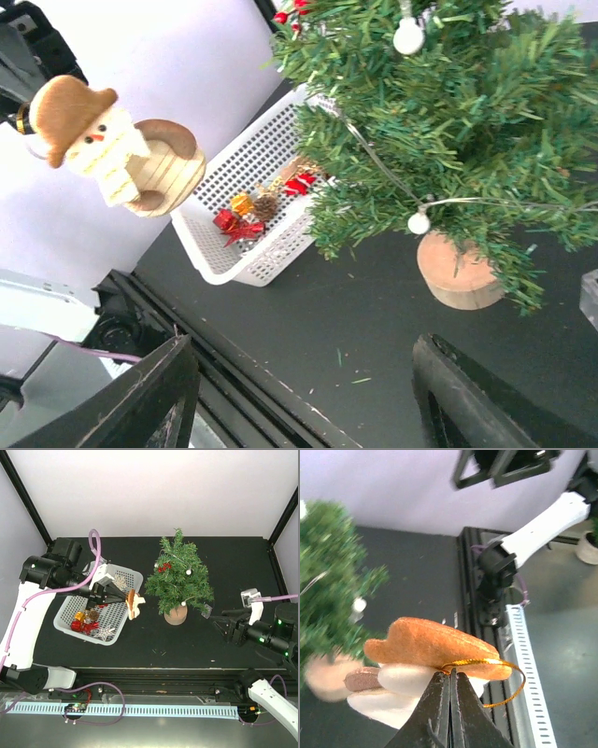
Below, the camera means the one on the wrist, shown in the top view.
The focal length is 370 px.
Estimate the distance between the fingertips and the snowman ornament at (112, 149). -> 0.218 m
